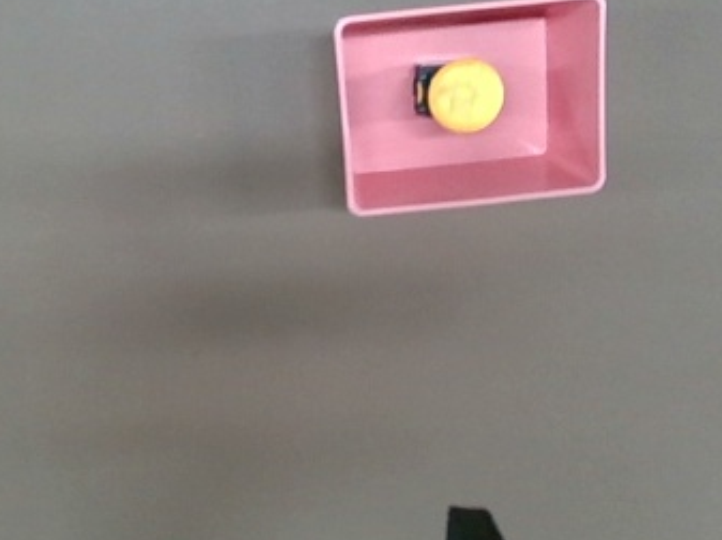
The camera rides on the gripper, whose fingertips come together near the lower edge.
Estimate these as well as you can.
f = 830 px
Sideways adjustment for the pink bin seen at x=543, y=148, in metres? Right 0.190 metres
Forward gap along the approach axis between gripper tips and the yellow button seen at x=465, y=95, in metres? Approx. 0.282 metres
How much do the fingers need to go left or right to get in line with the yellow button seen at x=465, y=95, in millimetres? Right 119 millimetres
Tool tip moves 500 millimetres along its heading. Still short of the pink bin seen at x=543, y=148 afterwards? No
